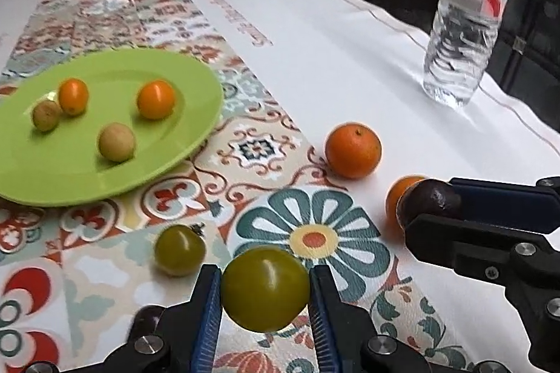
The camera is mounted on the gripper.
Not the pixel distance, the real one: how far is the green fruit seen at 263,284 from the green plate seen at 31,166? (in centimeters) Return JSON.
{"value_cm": 22.4}
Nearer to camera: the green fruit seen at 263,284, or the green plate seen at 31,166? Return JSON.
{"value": "green fruit"}
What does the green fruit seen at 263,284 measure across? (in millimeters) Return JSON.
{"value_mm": 27}
